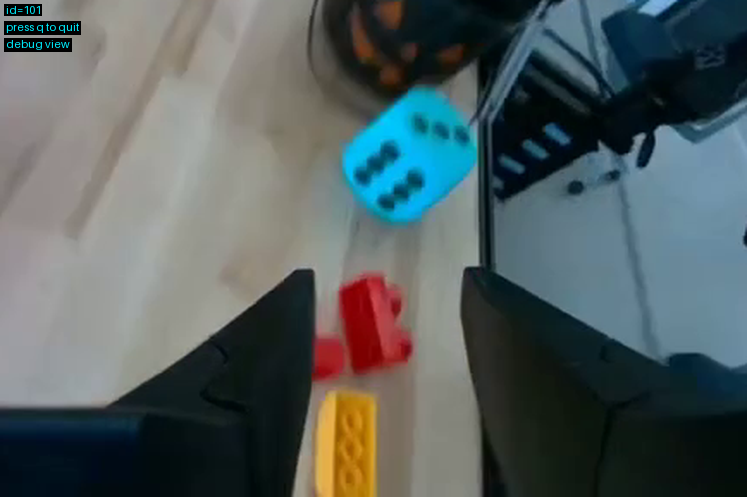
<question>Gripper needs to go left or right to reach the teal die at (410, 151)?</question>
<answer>right</answer>
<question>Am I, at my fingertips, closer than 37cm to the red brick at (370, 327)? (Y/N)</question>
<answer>Y</answer>
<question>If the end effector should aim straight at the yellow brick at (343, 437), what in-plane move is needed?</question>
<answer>left 1.1cm / down 20.1cm</answer>
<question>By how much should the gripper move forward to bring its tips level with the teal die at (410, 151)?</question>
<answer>30.8cm</answer>
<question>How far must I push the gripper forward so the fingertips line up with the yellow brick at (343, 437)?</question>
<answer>17.1cm</answer>
